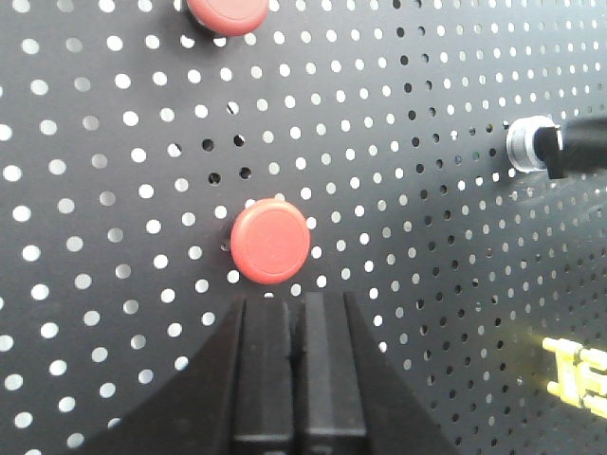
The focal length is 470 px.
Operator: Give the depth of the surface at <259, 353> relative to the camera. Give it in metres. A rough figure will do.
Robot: Somewhere near 0.09m.
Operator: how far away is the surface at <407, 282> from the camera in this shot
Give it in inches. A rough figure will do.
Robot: Around 11in.
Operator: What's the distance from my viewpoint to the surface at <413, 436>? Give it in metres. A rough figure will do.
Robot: That's 0.07m.
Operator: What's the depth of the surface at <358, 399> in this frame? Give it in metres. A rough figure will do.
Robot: It's about 0.08m away.
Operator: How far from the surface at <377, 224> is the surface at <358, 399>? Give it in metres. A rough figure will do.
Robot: About 0.20m.
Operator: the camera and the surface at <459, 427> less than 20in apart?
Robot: yes
